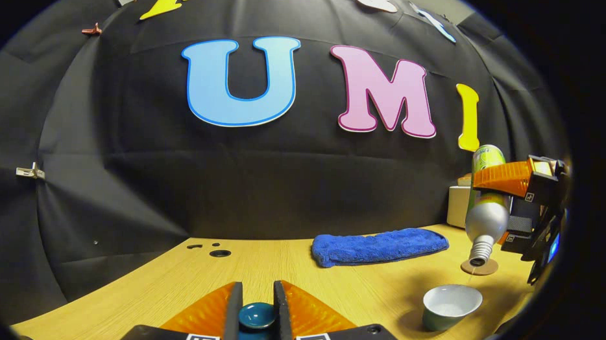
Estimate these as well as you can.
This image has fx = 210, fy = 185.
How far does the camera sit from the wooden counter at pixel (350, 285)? As far as I can tell, the wooden counter at pixel (350, 285) is 30cm from the camera.
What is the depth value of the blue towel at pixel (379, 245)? Relative to the camera, the blue towel at pixel (379, 245) sits at a depth of 45cm.
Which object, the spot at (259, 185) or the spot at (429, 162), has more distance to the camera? For the spot at (259, 185) versus the spot at (429, 162), the deeper object is the spot at (429, 162).
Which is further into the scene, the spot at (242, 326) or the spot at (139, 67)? Between the spot at (242, 326) and the spot at (139, 67), the greater distance from the camera belongs to the spot at (139, 67).
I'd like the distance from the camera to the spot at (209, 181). Relative to the camera, the spot at (209, 181) sits at a depth of 51cm.
